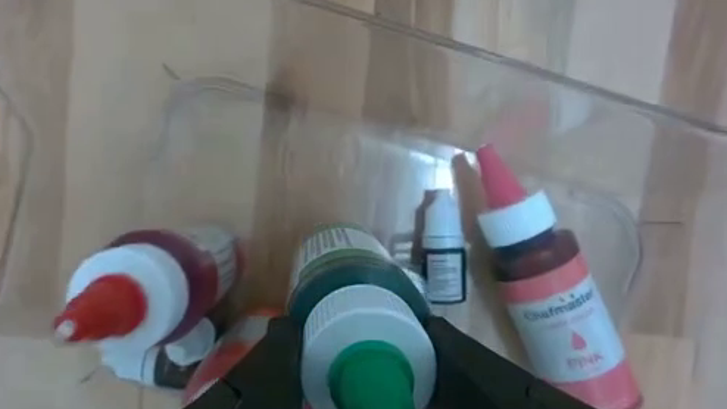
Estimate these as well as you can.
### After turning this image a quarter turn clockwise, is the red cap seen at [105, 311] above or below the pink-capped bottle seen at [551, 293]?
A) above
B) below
A) above

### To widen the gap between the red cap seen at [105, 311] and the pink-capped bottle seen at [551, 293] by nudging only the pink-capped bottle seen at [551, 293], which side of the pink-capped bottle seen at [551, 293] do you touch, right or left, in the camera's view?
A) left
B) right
A) left

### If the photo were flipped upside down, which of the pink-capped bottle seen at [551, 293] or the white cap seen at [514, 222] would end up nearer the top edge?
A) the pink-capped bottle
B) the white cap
A) the pink-capped bottle

